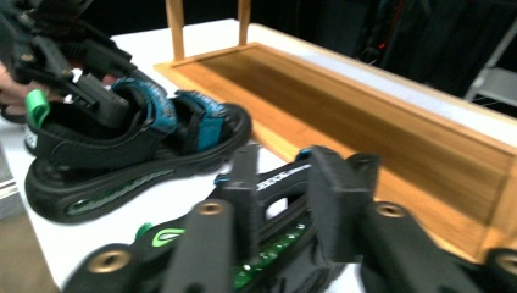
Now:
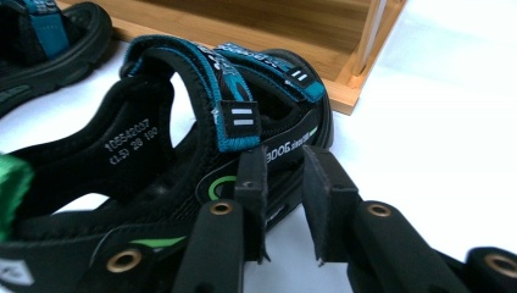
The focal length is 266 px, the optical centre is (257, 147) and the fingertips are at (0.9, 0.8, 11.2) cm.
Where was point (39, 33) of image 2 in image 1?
[201, 131]
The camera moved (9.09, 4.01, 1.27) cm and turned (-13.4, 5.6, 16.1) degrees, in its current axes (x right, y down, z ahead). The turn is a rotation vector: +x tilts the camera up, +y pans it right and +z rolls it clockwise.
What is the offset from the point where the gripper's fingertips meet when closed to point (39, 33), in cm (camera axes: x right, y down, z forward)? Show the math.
In image 1: (201, 131)
Lens distortion: small
Without the rotation = (201, 131) rotated by (13.4, -5.6, -16.1) degrees = (159, 87)
Disparity in x = 159 - 39 = 120 px
Pixels from centre = 159 - 257 = -98 px
Depth = (focal length * move right - pixels from centre * move ahead) / disparity = (266 * 9.09 - (-98) * 1.27) / 120 = (2417.94 - (-124.46)) / 120 = 2542.4 / 120 = 21.2 cm
Right of the camera: about -17.6 cm
Down from the camera: about -9.2 cm
Offset = (right, down, depth) - fingertips = (-17.6, -9.2, 21.2) - (0.9, 0.8, 11.2) = (-18.5, -10.0, 10.0) cm
Between the fingers? no
